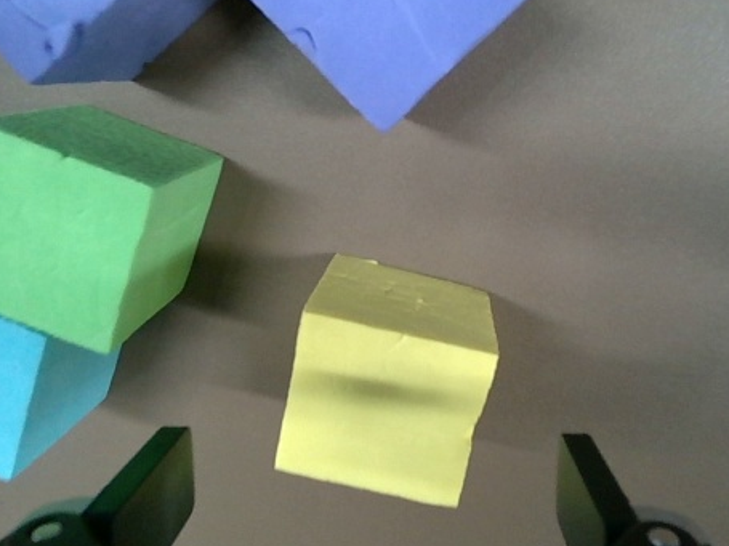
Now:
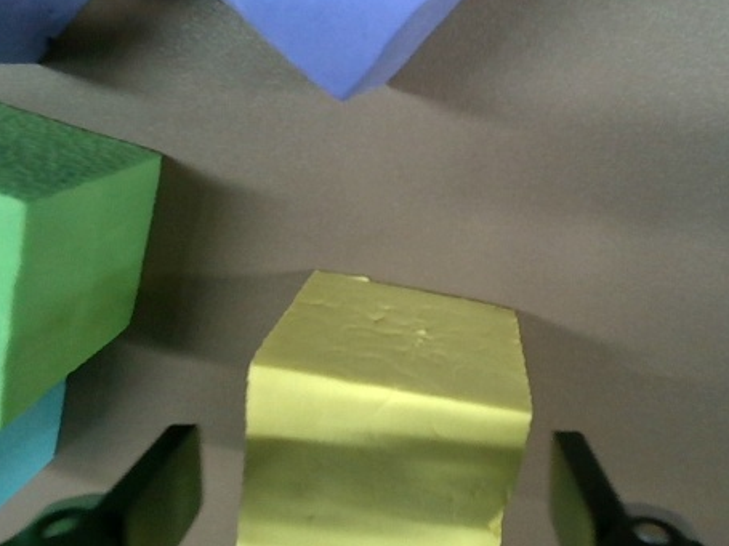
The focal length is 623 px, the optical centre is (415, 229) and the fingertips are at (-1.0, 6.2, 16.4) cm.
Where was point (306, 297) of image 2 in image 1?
[333, 271]
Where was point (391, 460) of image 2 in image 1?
[396, 386]
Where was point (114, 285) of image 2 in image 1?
[182, 255]
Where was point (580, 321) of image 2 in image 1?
[536, 302]
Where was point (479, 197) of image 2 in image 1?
[465, 205]
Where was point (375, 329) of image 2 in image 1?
[386, 296]
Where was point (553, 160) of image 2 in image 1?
[522, 181]
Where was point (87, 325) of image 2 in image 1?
[164, 284]
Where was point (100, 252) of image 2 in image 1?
[179, 228]
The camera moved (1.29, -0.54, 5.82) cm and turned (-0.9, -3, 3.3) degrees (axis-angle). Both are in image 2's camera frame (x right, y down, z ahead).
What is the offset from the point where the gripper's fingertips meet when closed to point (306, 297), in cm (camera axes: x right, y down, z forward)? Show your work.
In image 1: (333, 271)
Lens distortion: small
With the camera's turn undone = (333, 271) rotated by (0.9, 3, -3.3) degrees = (368, 265)
Parallax in x = 368 - 306 = 62 px
Pixels from centre = 368 - 415 = -47 px
Depth = (focal length * move right - pixels from centre * move ahead) / parallax = (623 * 1.29 - (-47) * 5.82) / 62 = (803.67 - (-273.54)) / 62 = 1077.21 / 62 = 17.4 cm
Right of the camera = (x - centre x) * depth / focal length = (306 - 415) * 17.4 / 623 = -3.0 cm
Down from the camera = (y - centre y) * depth / focal length = (297 - 229) * 17.4 / 623 = 1.9 cm
Offset = (right, down, depth) - fingertips = (-3.0, 1.9, 17.4) - (-1.0, 6.2, 16.4) = (-2.0, -4.3, 1.0) cm
If I closed now, would that point be between the fingertips? no
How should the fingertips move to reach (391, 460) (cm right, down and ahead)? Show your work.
In image 1: (396, 386)
Lens distortion: small
With the camera's turn undone = (396, 386) rotated by (0.9, 3, -3.3) degrees = (437, 376)
Parallax in y = 376 - 460 = -84 px
Pixels from centre = 376 - 229 = 147 px
Depth = (focal length * move down - pixels from centre * move ahead) / parallax = (623 * (-0.54) - 147 * 5.82) / (-84) = (-336.42 - 855.54) / (-84) = -1191.96 / (-84) = 14.2 cm
Right of the camera = (x - centre x) * depth / focal length = (391 - 415) * 14.2 / 623 = -0.5 cm
Down from the camera = (y - centre y) * depth / focal length = (460 - 229) * 14.2 / 623 = 5.3 cm
Offset = (right, down, depth) - fingertips = (-0.5, 5.3, 14.2) - (-1.0, 6.2, 16.4) = (0.5, -0.9, -2.2) cm
If I closed now, would that point be between the fingertips? maybe
